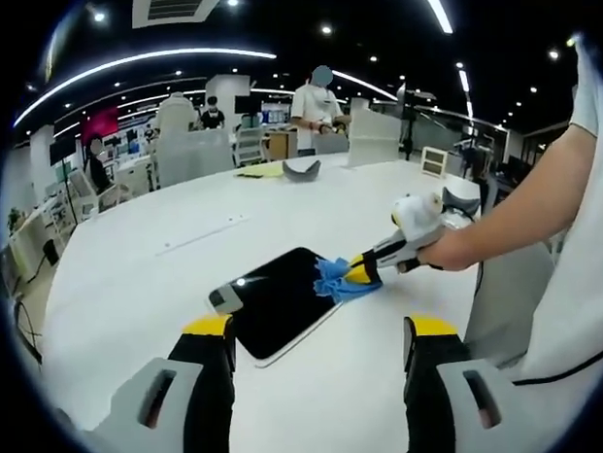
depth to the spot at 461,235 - 0.237 metres
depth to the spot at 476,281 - 0.328 metres
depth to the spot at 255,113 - 3.539 metres
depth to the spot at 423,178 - 1.109 metres
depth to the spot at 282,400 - 0.176 metres
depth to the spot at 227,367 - 0.075 metres
